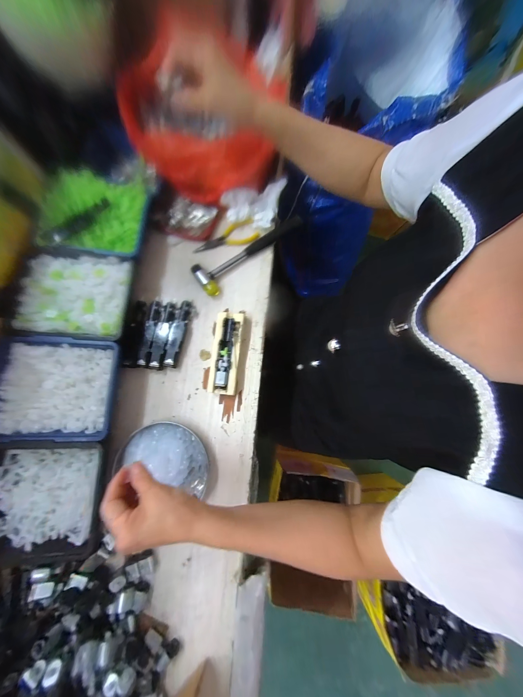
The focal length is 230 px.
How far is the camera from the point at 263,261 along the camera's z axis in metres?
0.438

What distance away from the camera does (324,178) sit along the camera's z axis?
0.355m

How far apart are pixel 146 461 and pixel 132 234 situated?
1.251 feet

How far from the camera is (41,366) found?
33.6 centimetres

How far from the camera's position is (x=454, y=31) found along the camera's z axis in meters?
0.375

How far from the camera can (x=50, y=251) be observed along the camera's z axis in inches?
14.50

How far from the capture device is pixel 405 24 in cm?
50.3

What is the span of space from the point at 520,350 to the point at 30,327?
0.555 meters

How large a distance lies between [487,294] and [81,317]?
500mm

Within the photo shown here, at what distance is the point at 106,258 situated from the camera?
0.378m

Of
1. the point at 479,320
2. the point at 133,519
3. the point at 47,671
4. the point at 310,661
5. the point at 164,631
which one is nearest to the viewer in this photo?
the point at 479,320

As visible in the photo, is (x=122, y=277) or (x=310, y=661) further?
(x=310, y=661)

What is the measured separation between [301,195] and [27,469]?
2.245 ft

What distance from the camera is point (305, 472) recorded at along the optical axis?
60.9 cm

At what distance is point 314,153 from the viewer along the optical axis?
0.328 m

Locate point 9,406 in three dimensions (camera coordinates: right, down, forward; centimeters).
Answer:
(-35.9, 8.3, 32.3)

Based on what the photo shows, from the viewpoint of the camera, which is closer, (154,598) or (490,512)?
(490,512)

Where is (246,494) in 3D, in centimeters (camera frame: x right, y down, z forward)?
(-2.3, 22.9, 35.6)

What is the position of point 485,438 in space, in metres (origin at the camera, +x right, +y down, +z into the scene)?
(0.145, 0.058, 0.147)

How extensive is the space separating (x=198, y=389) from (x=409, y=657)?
819 millimetres

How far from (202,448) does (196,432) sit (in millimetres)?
27

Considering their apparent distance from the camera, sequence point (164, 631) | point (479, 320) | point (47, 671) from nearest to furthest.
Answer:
point (479, 320), point (47, 671), point (164, 631)

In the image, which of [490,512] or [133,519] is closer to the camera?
[490,512]
